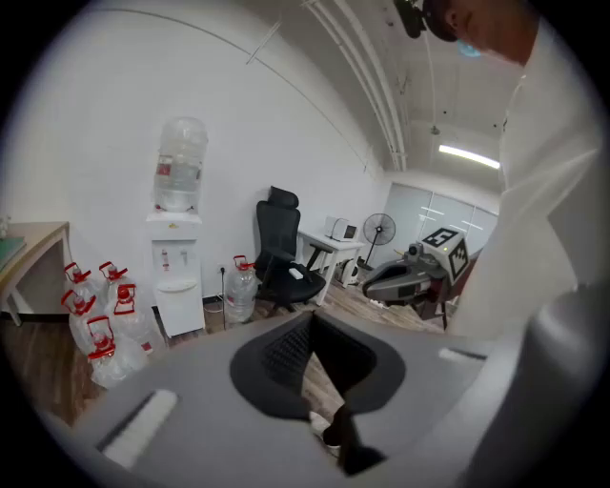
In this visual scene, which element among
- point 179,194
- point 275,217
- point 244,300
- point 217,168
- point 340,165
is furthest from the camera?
point 340,165

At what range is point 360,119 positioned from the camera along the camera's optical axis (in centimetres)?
190.6

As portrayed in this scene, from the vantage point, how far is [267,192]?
1.25 m

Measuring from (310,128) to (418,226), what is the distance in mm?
3451

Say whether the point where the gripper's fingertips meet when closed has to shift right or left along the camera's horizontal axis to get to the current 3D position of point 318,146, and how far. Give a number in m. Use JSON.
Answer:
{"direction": "right", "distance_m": 0.135}

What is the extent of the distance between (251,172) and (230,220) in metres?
0.43

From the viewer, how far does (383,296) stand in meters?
0.19

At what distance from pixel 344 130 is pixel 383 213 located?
2609 millimetres

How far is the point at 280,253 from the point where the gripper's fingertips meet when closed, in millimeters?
836

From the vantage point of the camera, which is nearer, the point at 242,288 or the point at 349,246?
the point at 242,288

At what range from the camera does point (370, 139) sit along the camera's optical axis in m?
2.36

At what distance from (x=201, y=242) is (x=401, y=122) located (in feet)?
11.51

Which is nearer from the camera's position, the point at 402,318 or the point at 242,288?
the point at 242,288

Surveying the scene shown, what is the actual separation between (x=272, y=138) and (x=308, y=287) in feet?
4.30

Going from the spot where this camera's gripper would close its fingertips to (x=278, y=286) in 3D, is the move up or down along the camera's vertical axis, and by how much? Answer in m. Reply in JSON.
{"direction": "down", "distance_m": 0.283}

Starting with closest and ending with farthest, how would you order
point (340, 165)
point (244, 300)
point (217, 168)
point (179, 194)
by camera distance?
point (179, 194) < point (217, 168) < point (244, 300) < point (340, 165)

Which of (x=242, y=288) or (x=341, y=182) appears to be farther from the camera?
(x=341, y=182)

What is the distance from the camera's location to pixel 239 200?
1087 millimetres

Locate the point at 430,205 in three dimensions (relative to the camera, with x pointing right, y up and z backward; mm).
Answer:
(3134, 946, -2933)

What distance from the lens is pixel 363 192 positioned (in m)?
2.77

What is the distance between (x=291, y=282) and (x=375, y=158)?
10.465 ft

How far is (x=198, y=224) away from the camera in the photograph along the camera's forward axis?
0.67 m

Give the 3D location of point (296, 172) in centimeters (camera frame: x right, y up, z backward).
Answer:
(-10.1, 73.0, -141.7)

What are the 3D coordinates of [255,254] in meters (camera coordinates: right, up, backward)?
(-0.505, -0.114, -1.388)

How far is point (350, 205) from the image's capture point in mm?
2509

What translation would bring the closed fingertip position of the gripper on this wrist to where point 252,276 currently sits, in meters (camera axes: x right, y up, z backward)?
(-0.443, -0.221, -0.982)

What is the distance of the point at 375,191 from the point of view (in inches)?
128.41
